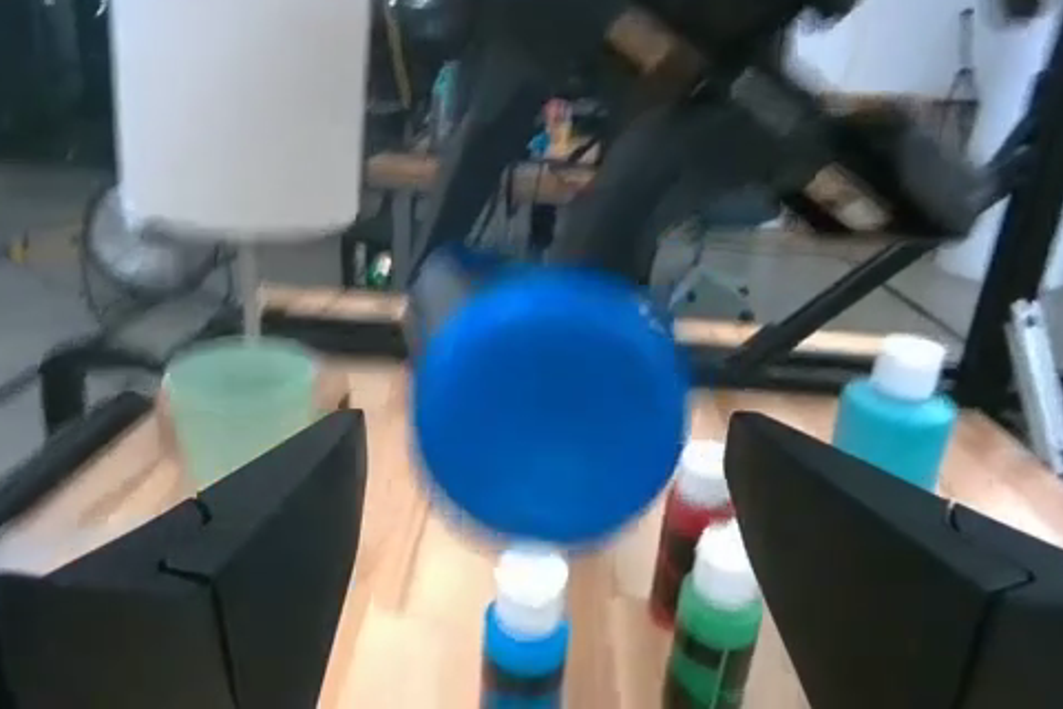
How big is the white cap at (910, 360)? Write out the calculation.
True size ≈ 3.2 cm
Endpoints: (898, 398), (918, 337)
Size in the image = √((918 - 898)² + (398 - 337)²) = 64 px
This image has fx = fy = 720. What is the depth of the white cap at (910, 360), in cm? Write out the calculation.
Depth = focal length × true size / size in the image = 720 × 3.2 / 64 = 36.0 cm
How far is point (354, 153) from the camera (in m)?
0.492
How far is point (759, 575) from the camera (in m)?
0.097
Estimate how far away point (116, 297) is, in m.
3.279
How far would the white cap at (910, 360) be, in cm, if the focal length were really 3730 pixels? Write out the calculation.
Depth = focal length × true size / size in the image = 3730 × 3.2 / 64 = 186.5 cm
